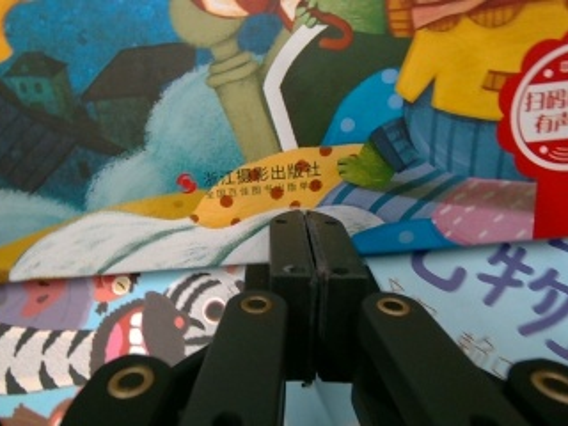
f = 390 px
The camera's distance to the point at 274,100 comes out to 10 centimetres.
A string stretched from the point at 515,55 to the point at 167,341 would measure 11 centimetres.
The depth at the point at 11,118 is 10 centimetres.
In camera coordinates, the point at 235,118 has a depth of 10 centimetres.
